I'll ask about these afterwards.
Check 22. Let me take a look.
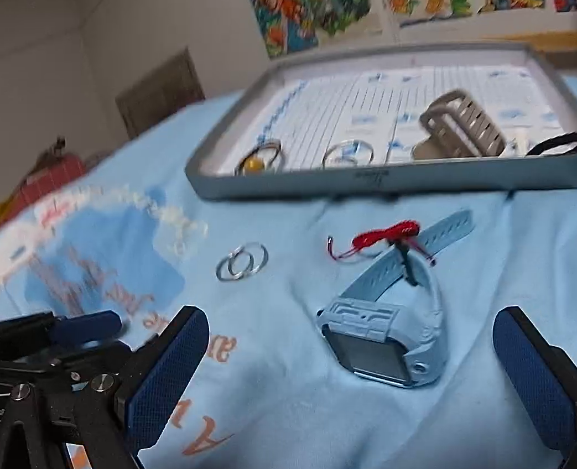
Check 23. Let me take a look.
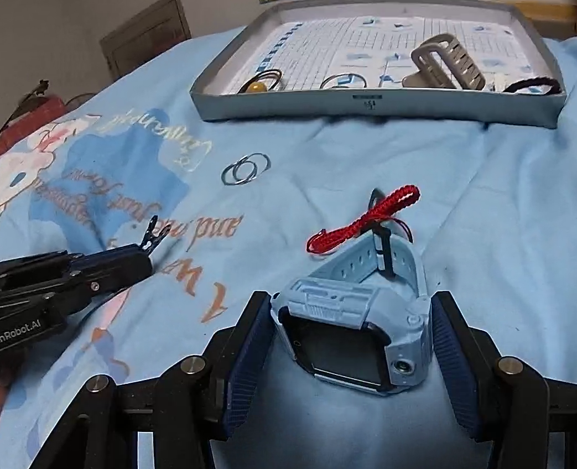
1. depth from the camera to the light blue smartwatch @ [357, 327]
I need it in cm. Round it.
9 centimetres
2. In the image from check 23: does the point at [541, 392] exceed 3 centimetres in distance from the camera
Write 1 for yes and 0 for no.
1
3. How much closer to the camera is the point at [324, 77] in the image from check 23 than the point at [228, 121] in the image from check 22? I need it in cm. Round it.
6 centimetres
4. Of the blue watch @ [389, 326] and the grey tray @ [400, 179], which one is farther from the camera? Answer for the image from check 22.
The grey tray
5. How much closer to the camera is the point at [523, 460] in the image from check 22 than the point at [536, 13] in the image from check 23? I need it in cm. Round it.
60 centimetres
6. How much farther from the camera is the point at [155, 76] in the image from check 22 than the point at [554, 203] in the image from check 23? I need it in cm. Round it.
160 centimetres
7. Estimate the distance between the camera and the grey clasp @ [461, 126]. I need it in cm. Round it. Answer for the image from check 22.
19 centimetres
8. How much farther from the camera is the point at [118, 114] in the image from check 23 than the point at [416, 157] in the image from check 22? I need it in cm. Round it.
14 centimetres
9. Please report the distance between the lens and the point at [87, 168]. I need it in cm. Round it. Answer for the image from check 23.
31 centimetres
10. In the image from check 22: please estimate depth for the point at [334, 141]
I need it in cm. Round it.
31 centimetres
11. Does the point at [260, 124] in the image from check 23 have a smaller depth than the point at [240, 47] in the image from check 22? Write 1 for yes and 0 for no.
1
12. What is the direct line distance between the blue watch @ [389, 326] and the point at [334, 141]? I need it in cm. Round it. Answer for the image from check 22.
23 centimetres
